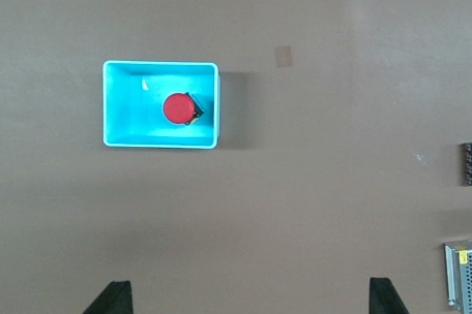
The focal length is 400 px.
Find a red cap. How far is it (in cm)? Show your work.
Pixel: (179, 106)
Edge pixels: (164, 108), (195, 108)
Size in pixels = 195 - 164 = 31 px
Actual size ≈ 3.8 cm
Distance from the camera = focal length × actual size / size in pixels = 400 × 3.8 / 31 = 49.0 cm
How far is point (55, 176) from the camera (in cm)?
58.1
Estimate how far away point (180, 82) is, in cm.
57.3
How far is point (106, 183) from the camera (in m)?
0.582
